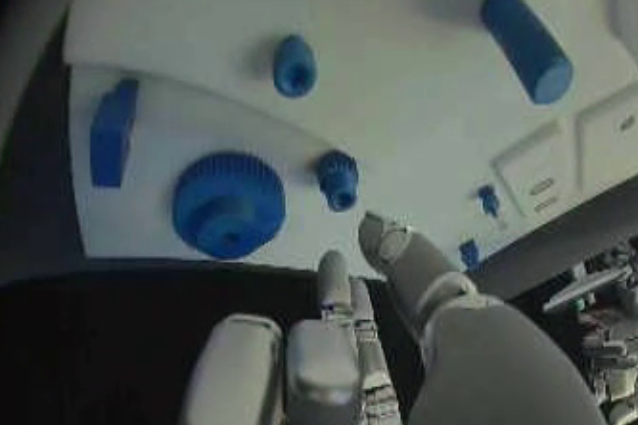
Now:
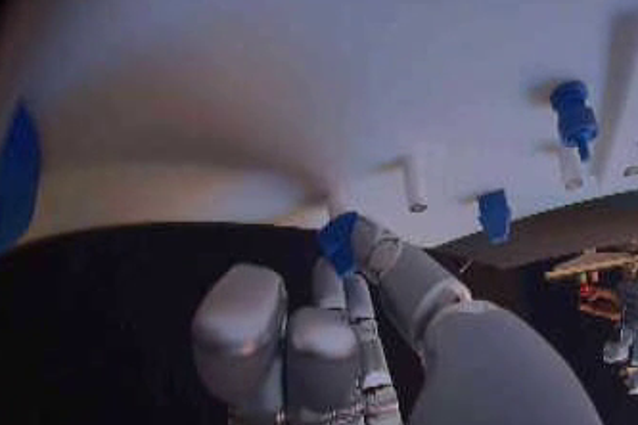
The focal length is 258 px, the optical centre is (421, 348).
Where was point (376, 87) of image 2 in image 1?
[407, 210]
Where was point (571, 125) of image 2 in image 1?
[486, 205]
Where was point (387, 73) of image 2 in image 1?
[411, 206]
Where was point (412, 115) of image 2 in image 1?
[420, 217]
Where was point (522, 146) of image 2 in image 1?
[472, 216]
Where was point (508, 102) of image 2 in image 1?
[459, 202]
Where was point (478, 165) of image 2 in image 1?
[453, 231]
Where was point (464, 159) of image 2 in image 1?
[446, 230]
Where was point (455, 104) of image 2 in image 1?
[437, 209]
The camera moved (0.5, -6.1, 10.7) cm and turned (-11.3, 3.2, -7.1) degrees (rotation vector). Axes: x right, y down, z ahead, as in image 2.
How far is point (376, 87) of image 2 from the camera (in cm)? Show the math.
Same point in image 1: (407, 210)
Lens distortion: too large to triangulate
Depth by eye ≈ 5.6 cm
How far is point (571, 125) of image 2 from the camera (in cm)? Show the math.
Same point in image 1: (486, 205)
Lens distortion: too large to triangulate
Depth by eye ≈ 6.5 cm
